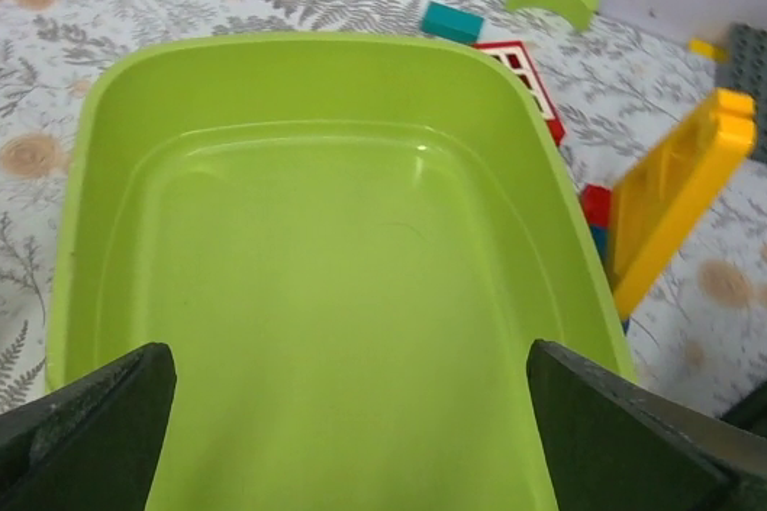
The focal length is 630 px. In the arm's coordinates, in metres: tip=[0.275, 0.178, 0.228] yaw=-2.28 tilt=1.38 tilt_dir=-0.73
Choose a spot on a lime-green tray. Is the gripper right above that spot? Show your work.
Lime-green tray: at (80, 215)
Going straight down, the gripper lands at: (315, 508)
Offset right in the image ≈ -0.127 m
Offset up in the image ≈ 0.130 m
Image right, in the arm's axes = (cos(yaw), sin(yaw)) = (cos(-2.28), sin(-2.28)) = (-0.651, -0.759)
Image up, in the arm's axes = (-sin(yaw), cos(yaw)) = (0.759, -0.651)
Move = offset right × image right + offset up × image up = -0.127 × (-0.651, -0.759) + 0.130 × (0.759, -0.651) = (0.181, 0.012) m
Target = tip + move = (0.275, 0.178) + (0.181, 0.012) = (0.456, 0.190) m
Distance to move = √(0.181² + 0.012²) = 0.181 m
Lined up (within 0.02 m)? 0.181 ≥ 0.02, so no
